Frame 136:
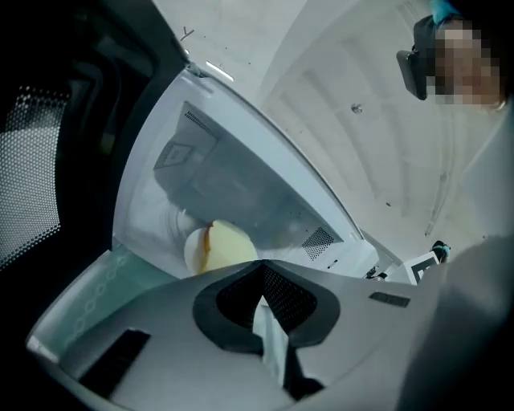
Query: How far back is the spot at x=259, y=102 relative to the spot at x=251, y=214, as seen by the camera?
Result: 1.870 m
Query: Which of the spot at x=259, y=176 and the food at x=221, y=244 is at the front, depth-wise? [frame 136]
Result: The food at x=221, y=244
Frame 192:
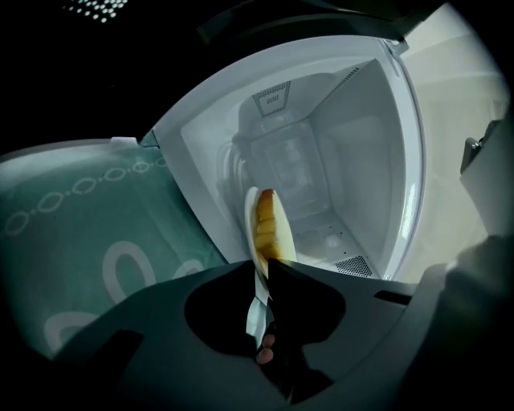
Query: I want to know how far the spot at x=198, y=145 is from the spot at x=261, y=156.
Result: 0.232 m
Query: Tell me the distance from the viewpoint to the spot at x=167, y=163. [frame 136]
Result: 0.188 m
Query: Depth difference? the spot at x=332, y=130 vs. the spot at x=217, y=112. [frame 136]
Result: 2.794 m
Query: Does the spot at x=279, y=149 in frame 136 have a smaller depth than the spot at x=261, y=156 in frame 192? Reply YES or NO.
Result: YES
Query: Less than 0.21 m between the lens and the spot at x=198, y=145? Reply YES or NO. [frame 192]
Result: YES
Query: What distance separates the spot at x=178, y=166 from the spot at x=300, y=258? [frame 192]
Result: 0.265 m
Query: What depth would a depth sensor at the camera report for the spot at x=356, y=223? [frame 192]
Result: 0.214 m
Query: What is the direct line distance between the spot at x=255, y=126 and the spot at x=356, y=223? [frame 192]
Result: 0.306 m
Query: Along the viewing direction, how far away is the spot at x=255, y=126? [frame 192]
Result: 0.247 m
